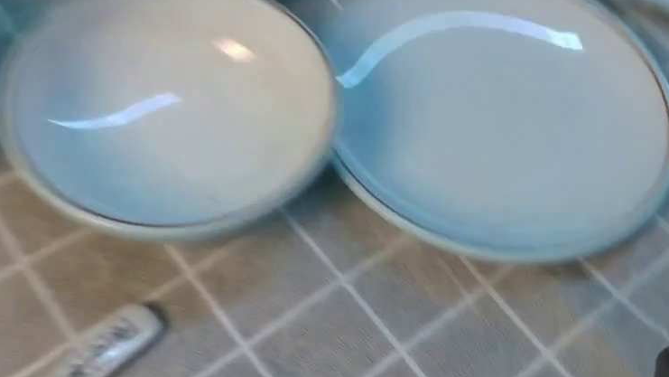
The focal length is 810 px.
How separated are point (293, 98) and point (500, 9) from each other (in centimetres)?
13.1

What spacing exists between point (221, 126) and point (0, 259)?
4.20 inches

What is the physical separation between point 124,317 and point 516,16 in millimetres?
249

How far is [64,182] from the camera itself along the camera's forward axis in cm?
32.8

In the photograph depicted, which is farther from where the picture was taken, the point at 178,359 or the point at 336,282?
the point at 336,282

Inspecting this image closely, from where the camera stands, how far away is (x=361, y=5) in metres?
0.410

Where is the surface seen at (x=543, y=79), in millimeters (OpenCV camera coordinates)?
(106, -56, 407)

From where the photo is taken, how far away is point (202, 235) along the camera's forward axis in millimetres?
323

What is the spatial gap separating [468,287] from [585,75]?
0.140 meters

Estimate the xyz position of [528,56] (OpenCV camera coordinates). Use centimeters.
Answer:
(10.0, -6.8, 41.4)

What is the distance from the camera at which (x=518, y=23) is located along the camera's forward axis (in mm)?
424

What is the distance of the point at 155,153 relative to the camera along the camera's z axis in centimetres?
36.4

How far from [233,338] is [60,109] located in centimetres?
12.6

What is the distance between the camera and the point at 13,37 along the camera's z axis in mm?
390

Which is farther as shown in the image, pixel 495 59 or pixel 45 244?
pixel 495 59

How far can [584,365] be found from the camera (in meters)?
0.332

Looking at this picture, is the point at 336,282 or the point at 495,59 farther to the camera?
the point at 495,59

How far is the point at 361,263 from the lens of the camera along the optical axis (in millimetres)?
346

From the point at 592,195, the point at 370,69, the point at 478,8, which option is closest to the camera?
the point at 592,195

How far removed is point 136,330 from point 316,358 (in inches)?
2.70

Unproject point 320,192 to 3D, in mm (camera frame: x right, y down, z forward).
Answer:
(-6, 2, 363)

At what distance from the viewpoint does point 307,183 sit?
13.76 inches

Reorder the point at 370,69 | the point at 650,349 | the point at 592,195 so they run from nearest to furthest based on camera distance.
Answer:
the point at 650,349 < the point at 592,195 < the point at 370,69
